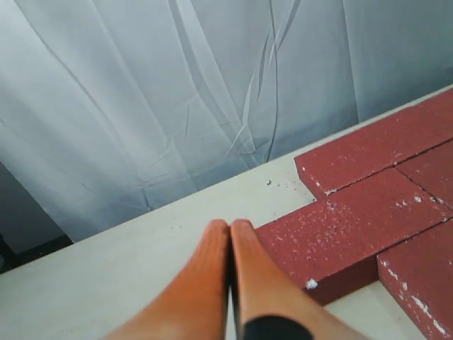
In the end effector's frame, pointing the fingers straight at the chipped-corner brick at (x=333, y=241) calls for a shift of 5 in right and 8 in down.
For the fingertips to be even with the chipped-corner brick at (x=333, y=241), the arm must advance 11 in.
